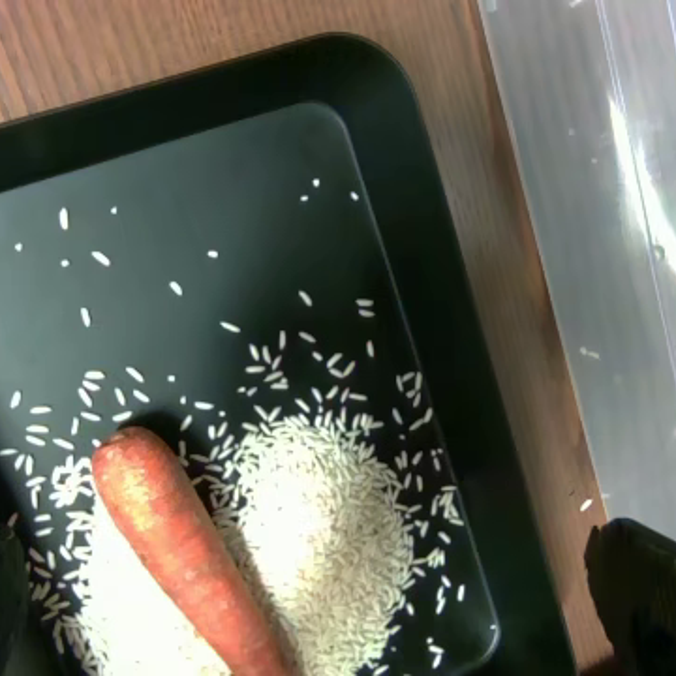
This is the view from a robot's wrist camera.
Q: from the fingertips, is the black tray at <179, 162> under 3 inches away
A: No.
